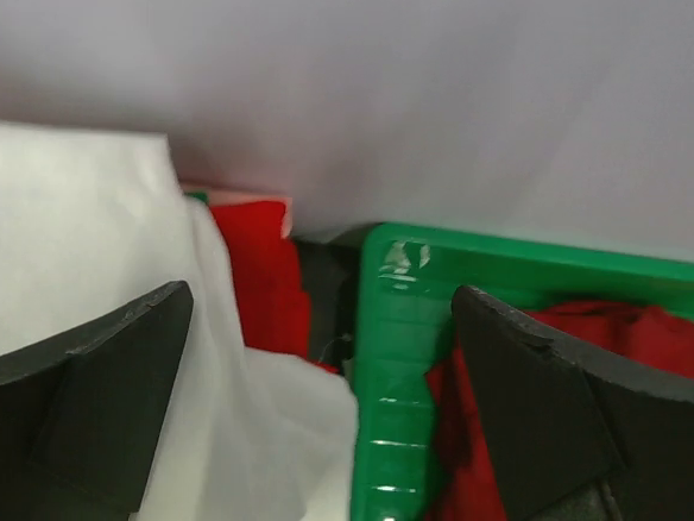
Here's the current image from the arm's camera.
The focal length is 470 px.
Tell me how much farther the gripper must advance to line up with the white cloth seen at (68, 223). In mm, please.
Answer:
About 27 mm.
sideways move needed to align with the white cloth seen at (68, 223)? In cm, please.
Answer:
My estimate is 9.0 cm left.
